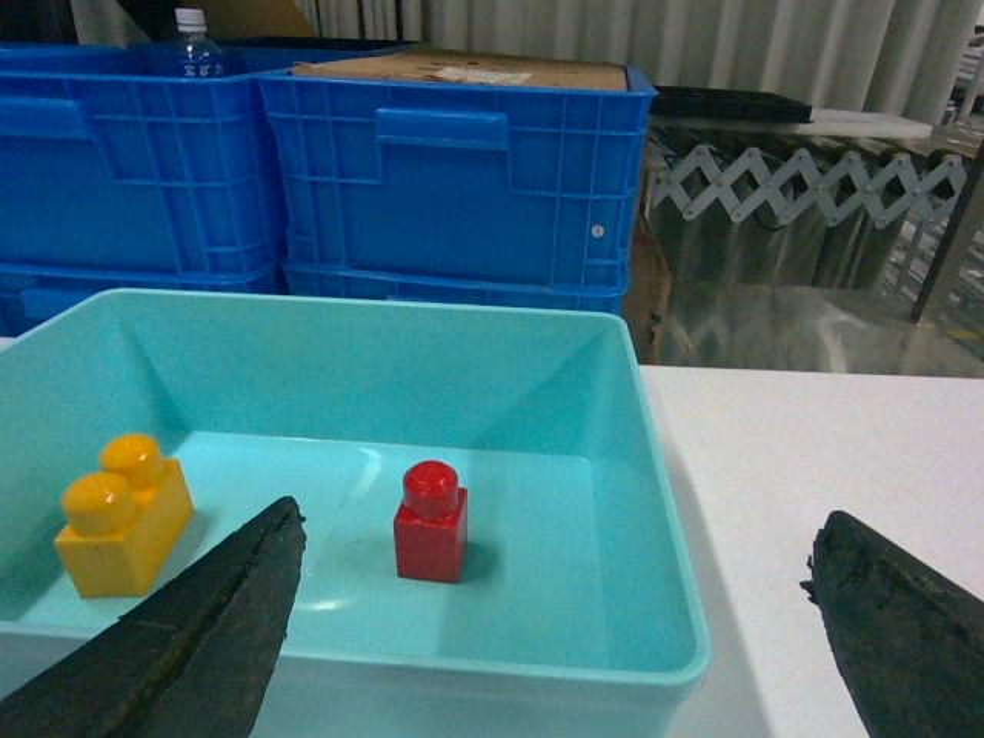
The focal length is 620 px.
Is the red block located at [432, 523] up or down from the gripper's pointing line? down
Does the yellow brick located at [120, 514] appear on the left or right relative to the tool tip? left
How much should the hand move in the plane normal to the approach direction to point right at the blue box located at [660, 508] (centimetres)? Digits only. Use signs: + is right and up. 4.6, -7.9
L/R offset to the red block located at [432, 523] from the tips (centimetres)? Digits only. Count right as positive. -4.4
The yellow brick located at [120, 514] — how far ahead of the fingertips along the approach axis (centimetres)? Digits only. 12.9
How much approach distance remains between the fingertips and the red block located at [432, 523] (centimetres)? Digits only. 14.0
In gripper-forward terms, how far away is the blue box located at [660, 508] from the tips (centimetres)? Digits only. 9.4
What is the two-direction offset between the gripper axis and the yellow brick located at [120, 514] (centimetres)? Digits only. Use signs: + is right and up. -18.3, -11.8
